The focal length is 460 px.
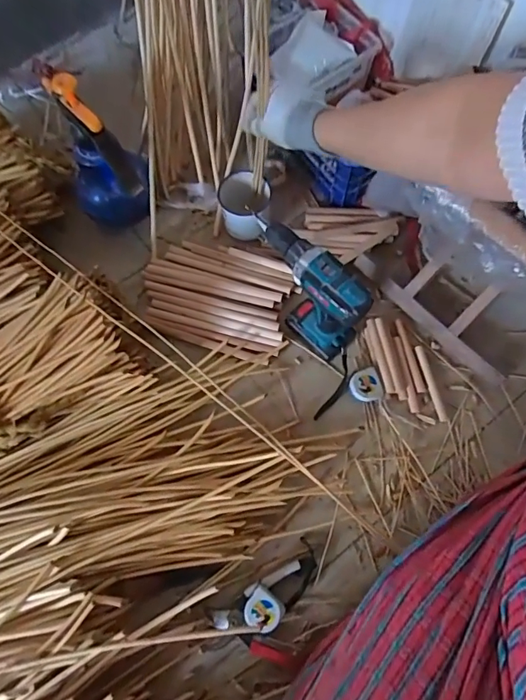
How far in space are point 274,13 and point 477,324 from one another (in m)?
0.83

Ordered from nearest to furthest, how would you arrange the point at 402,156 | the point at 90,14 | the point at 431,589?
the point at 431,589 → the point at 402,156 → the point at 90,14

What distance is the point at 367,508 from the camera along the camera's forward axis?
71.7cm

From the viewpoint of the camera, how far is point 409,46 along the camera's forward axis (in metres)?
0.79

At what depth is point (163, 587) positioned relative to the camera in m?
0.66

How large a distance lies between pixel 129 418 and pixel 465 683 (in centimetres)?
57.7

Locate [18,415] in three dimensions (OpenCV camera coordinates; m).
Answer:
(-0.359, 0.096, 0.669)

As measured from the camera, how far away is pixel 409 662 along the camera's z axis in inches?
12.34

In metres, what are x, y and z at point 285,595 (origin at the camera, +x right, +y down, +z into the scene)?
(0.033, 0.358, 0.664)

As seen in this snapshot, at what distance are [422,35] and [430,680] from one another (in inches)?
35.07

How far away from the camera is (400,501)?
714 mm

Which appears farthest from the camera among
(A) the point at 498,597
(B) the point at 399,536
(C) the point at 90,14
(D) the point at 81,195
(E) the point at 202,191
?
(C) the point at 90,14

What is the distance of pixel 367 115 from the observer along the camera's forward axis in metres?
0.45

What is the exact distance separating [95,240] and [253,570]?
2.191ft

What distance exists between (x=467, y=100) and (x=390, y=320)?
449 millimetres

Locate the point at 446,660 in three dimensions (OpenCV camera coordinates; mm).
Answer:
(120, 204, 300)

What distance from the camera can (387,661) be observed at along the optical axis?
12.83 inches

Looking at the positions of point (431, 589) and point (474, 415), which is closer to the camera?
point (431, 589)

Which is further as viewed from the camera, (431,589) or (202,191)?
(202,191)

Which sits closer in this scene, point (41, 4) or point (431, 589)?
point (431, 589)

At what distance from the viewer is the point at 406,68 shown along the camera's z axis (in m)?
0.82

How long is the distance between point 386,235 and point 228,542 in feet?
1.93

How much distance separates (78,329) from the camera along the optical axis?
0.66 m
